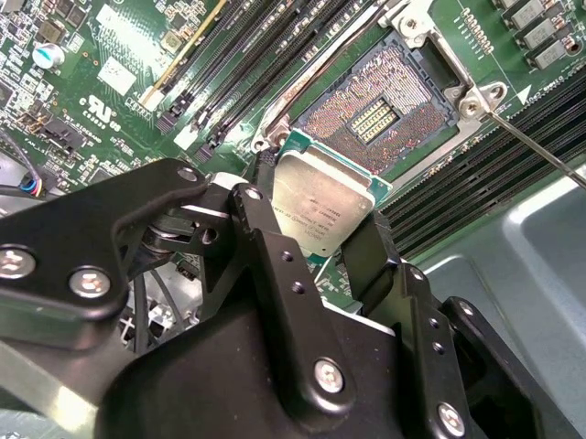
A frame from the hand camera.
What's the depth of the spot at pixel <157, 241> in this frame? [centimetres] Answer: 10.7 cm
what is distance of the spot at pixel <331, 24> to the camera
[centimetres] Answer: 14.4 cm
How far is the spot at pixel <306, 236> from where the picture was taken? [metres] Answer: 0.157 m
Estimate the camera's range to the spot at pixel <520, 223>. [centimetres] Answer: 19.0 cm
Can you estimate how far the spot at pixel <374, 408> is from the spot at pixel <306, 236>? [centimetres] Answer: 9.0 cm
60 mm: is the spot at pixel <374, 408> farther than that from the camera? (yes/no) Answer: Yes
